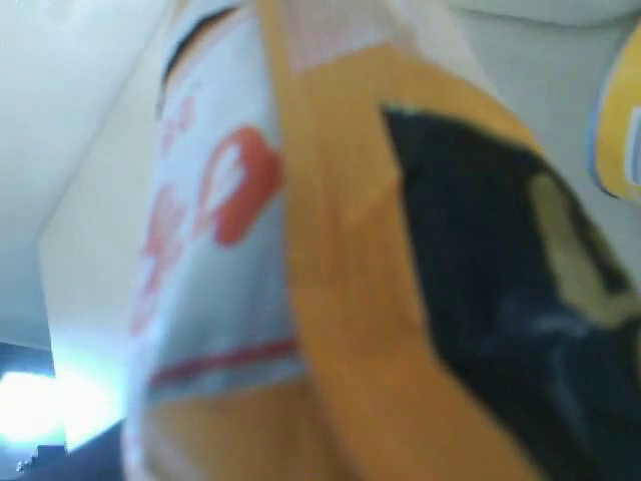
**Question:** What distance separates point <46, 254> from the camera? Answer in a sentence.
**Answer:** The camera is 27.7 inches from point <46, 254>.

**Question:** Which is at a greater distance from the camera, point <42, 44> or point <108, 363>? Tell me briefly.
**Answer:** Point <42, 44>, by depth.

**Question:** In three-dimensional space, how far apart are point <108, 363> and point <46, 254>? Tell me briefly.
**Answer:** Looks like 12.8 inches.

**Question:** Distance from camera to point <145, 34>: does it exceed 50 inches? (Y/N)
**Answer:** N

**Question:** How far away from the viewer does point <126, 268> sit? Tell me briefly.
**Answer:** Roughly 19.6 inches.

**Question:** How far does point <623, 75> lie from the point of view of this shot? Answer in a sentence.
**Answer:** The camera is 5.7 inches from point <623, 75>.

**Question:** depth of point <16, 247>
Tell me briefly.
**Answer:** About 30.5 inches from the camera.

